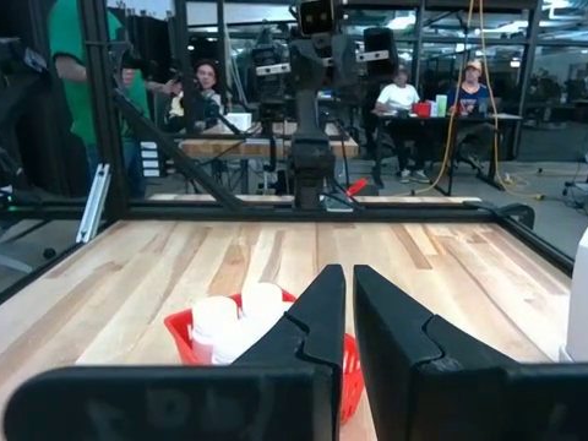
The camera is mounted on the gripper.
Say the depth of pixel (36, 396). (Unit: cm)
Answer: 3.7 centimeters
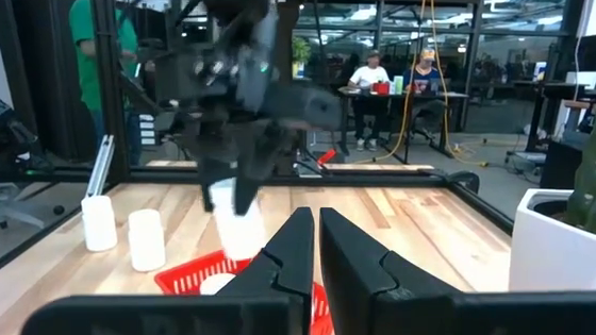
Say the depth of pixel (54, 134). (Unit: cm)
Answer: 358.1 centimeters
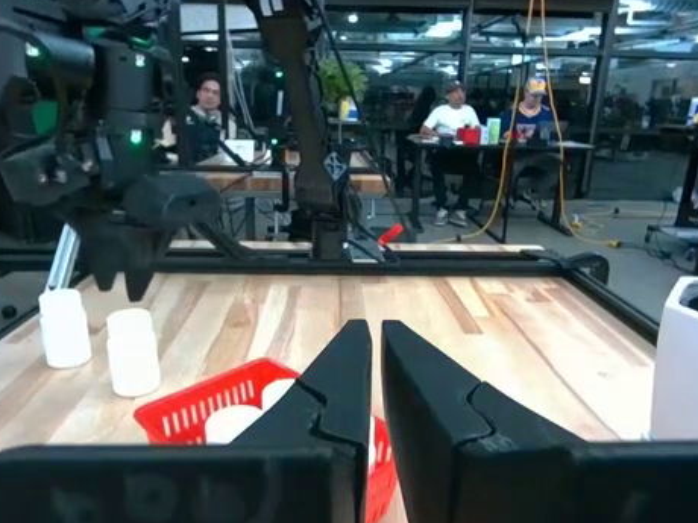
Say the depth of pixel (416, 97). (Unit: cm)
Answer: 441.3 centimeters
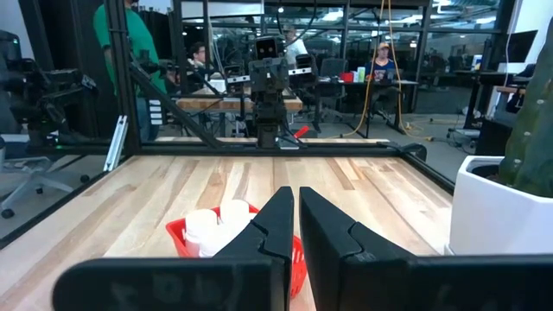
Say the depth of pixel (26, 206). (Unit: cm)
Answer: 212.6 centimeters
